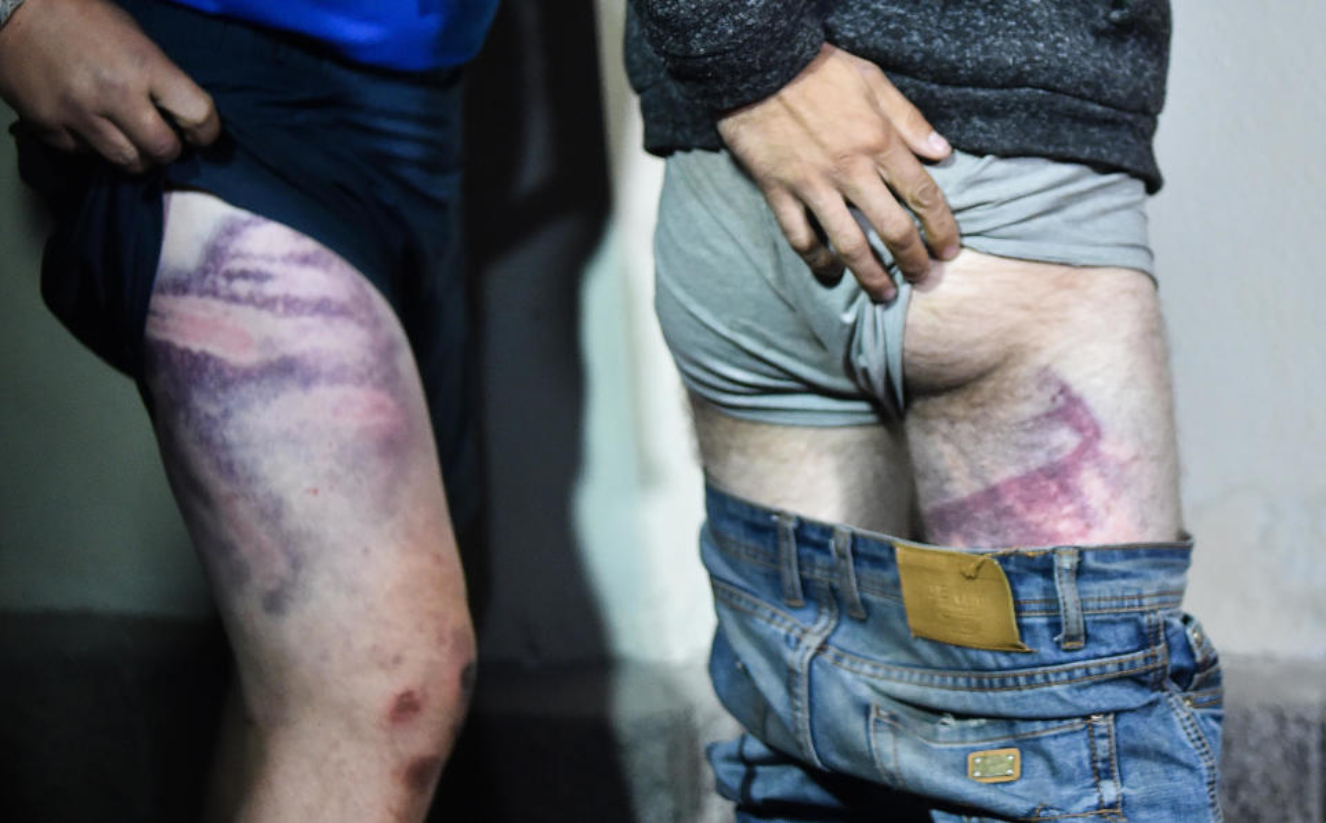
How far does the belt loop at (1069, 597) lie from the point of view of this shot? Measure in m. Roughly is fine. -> 1.17
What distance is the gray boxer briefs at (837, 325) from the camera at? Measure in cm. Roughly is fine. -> 122
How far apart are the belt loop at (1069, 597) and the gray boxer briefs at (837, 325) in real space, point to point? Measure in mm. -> 217
